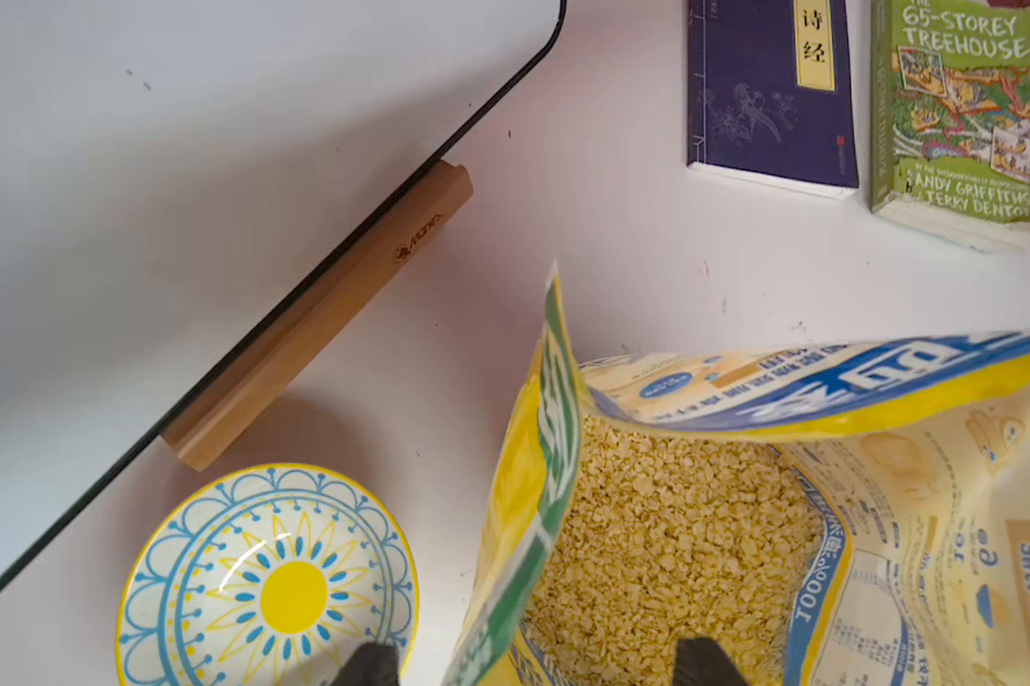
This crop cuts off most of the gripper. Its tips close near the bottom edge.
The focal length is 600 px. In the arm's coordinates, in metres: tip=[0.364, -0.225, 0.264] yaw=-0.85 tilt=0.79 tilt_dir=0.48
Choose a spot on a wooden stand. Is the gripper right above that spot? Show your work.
Wooden stand: pixel (266, 367)
Spot straight below the gripper: (430, 561)
Offset right in the picture ≈ -0.083 m
Offset up in the picture ≈ 0.085 m
Picture right, in the arm's axes = (cos(yaw), sin(yaw)) = (cos(-0.85), sin(-0.85)) = (0.660, -0.751)
Picture up, in the arm's axes = (-sin(yaw), cos(yaw)) = (0.751, 0.660)
Move = offset right × picture right + offset up × picture up = -0.083 × (0.660, -0.751) + 0.085 × (0.751, 0.660) = (0.009, 0.118) m
Target = tip + move = (0.364, -0.225) + (0.009, 0.118) = (0.373, -0.107) m
Length of the move = √(0.009² + 0.118²) = 0.118 m
Lined up (within 0.02 m)? 0.118 ≥ 0.02, so no
